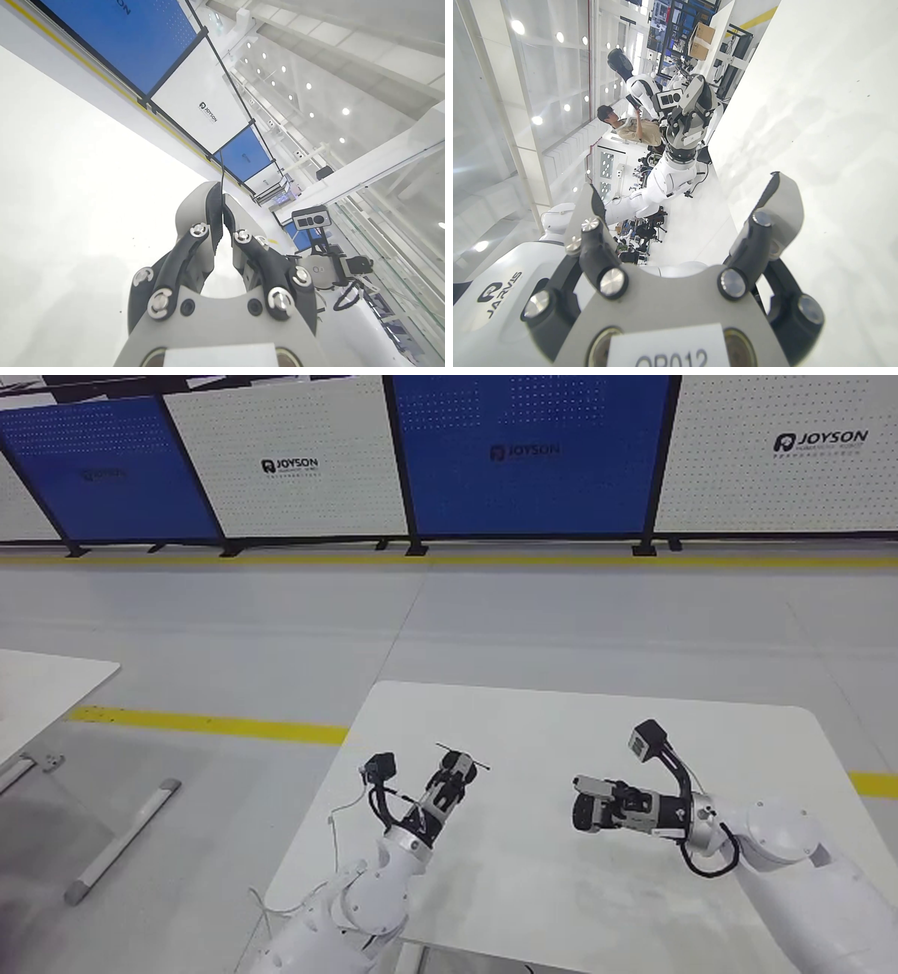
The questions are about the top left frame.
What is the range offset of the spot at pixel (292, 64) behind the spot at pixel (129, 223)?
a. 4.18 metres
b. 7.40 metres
a
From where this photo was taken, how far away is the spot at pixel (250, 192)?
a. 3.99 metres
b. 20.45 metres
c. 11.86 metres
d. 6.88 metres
a
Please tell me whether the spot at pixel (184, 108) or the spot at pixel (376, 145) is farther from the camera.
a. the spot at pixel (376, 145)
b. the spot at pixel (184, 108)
a
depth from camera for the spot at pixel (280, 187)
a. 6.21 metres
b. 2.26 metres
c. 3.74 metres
c
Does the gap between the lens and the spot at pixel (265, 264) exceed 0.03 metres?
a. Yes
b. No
a
